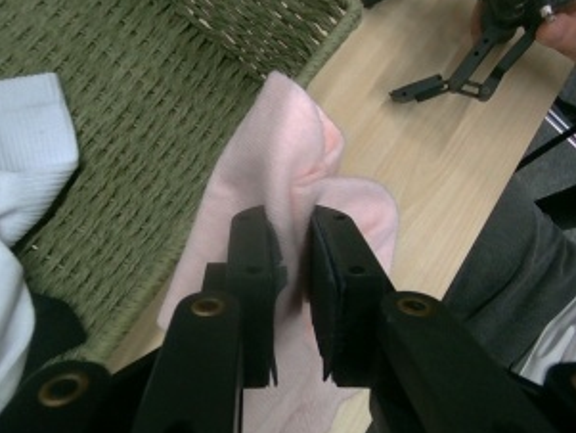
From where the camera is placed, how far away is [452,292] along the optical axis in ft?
1.51

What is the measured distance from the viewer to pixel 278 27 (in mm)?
244

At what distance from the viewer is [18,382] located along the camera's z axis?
0.21 metres

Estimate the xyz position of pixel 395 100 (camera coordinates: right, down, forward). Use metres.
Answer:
(0.085, -0.093, 0.344)

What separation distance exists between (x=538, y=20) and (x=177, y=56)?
25.0 cm

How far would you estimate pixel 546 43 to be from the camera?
0.30m

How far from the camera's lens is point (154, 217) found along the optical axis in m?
0.27

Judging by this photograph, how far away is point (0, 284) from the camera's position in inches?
8.16

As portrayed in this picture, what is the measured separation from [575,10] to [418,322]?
341mm

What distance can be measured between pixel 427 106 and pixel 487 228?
0.17 meters

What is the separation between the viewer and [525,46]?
1.007 feet

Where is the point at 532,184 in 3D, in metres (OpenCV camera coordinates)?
(0.731, -0.095, 1.314)

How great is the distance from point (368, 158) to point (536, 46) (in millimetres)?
225

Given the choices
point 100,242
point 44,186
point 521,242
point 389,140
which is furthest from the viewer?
point 521,242

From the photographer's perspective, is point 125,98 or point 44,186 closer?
point 44,186

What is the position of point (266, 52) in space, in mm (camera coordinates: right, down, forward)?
(-14, -106, 269)

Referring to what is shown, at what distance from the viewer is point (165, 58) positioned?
0.920 ft

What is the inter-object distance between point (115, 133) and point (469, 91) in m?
0.27

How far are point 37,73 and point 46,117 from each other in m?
0.03

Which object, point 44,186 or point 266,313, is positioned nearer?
point 266,313

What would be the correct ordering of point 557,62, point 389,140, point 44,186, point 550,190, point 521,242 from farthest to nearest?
1. point 550,190
2. point 521,242
3. point 557,62
4. point 389,140
5. point 44,186

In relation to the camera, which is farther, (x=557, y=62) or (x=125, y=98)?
(x=557, y=62)

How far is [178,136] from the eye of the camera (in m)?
0.28
